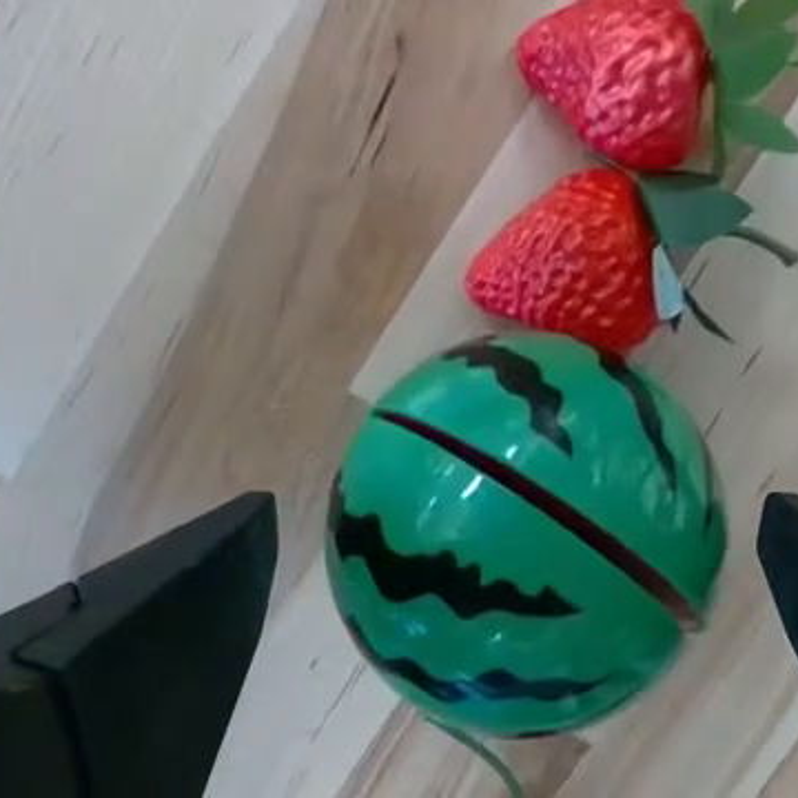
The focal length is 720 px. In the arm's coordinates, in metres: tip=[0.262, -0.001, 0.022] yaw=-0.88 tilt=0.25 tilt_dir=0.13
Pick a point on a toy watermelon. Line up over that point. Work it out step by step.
Toy watermelon: pixel (519, 544)
Where the gripper would land: (537, 531)
Gap right in the picture ≈ -0.007 m
Gap up in the picture ≈ 0.004 m
Picture right, in the arm's axes = (cos(yaw), sin(yaw)) = (cos(-0.88), sin(-0.88)) = (0.637, -0.771)
Picture up, in the arm's axes = (-sin(yaw), cos(yaw)) = (0.771, 0.637)
Move = gap right × picture right + gap up × picture up = -0.007 × (0.637, -0.771) + 0.004 × (0.771, 0.637) = (-0.001, 0.008) m
New position = tip + move = (0.262, -0.001) + (-0.001, 0.008) = (0.261, 0.007) m
Distance to move = √((-0.001)² + 0.008²) = 0.008 m
Already lined up (within 0.02 m)? 0.008 < 0.02, so yes
